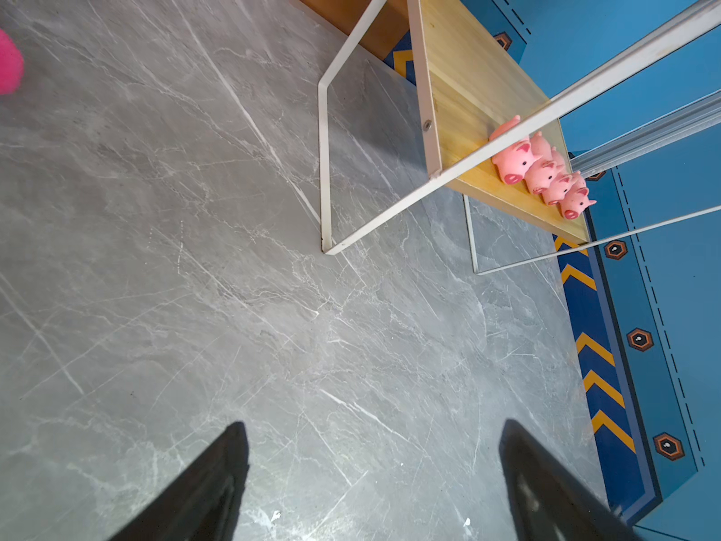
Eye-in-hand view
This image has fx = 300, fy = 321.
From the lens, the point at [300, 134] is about 33.8 centimeters away.
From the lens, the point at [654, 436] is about 60.3 centimeters away.
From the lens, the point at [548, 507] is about 7.2 centimeters away.
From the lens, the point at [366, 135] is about 40.4 centimeters away.
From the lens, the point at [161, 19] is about 27.6 centimeters away.
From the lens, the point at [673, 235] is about 61.3 centimeters away.
